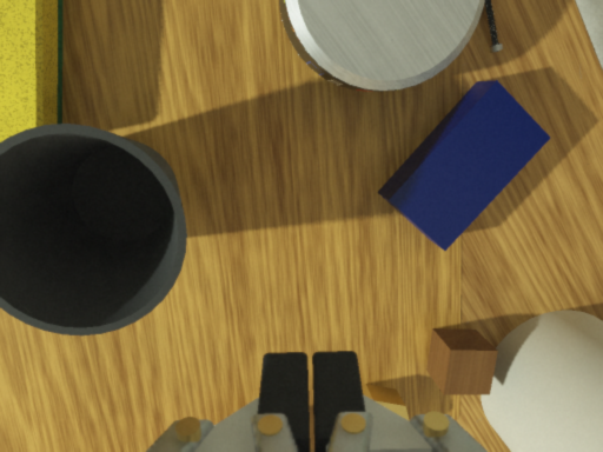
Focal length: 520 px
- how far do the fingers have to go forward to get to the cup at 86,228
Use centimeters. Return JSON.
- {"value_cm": 12.7}
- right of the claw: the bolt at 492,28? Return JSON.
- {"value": true}
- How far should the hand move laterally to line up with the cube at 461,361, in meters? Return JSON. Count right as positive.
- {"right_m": 0.079}
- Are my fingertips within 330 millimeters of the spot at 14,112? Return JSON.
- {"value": true}
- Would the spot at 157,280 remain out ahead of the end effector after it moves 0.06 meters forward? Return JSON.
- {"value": true}
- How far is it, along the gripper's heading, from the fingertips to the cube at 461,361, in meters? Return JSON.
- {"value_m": 0.116}
